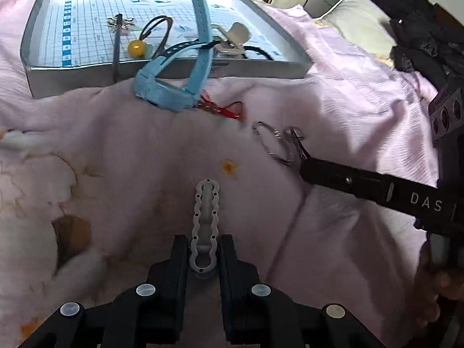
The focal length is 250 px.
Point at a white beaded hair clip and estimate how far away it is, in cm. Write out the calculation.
Position in the image: (207, 213)
Endpoints: (193, 227), (218, 229)
Apparent size = √((218 − 193)² + (229 − 227)²) = 25 px
Real size ≈ 1.3 cm
Depth = focal length × real size / apparent size = 250 × 1.3 / 25 = 13.0 cm
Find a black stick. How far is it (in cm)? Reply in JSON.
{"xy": [117, 44], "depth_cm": 19.0}
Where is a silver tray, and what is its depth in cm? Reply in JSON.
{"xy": [70, 86], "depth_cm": 17.7}
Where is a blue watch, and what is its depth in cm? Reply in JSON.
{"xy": [169, 88], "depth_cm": 18.0}
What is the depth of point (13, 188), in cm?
9.3
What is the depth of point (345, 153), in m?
0.233
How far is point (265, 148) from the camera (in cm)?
18.4
